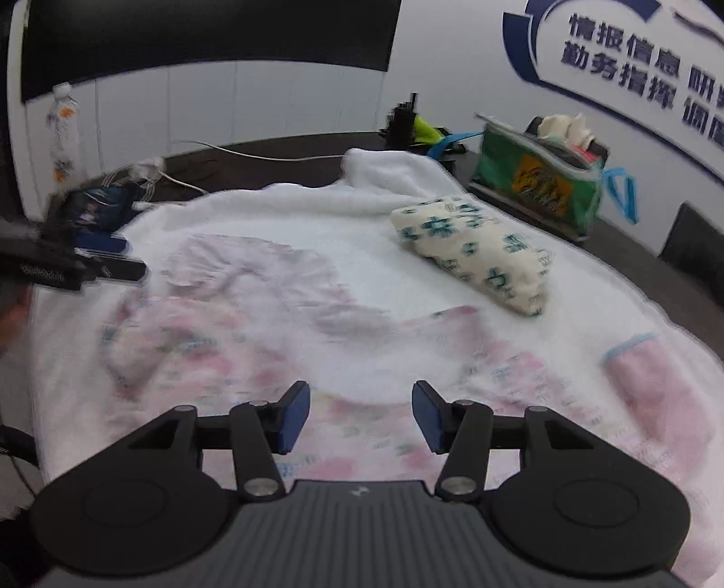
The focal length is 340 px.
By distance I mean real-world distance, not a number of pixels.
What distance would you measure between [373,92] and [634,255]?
90.45 inches

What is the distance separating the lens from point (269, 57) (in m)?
1.517

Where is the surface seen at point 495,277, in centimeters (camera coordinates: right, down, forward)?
(13.4, -3.1, 31.3)

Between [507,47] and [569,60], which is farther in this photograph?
[507,47]

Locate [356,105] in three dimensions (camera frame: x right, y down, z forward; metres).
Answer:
(-0.021, -1.503, 2.183)

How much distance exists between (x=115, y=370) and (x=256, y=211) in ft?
0.885

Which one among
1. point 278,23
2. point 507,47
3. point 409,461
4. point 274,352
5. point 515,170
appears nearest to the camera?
point 409,461

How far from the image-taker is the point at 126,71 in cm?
102.7

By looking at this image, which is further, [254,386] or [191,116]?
[191,116]

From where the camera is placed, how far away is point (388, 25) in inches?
72.71

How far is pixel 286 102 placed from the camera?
5.907 ft

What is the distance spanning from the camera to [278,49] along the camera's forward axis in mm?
1521

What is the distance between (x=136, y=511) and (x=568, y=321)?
39.3cm

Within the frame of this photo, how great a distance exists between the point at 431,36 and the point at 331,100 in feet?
3.728

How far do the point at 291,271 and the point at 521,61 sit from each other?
2687 millimetres

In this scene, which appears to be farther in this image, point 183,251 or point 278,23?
point 278,23

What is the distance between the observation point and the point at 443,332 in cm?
28.3

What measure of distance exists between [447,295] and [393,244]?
9.7cm

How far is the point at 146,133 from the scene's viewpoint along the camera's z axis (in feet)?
4.345

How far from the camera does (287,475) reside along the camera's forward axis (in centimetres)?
16.9

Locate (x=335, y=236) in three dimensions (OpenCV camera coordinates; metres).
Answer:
(-0.027, -0.082, 0.376)

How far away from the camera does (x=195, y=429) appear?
7.8cm

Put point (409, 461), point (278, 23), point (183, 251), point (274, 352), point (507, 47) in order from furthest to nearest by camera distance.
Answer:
point (507, 47) > point (278, 23) > point (183, 251) > point (274, 352) > point (409, 461)
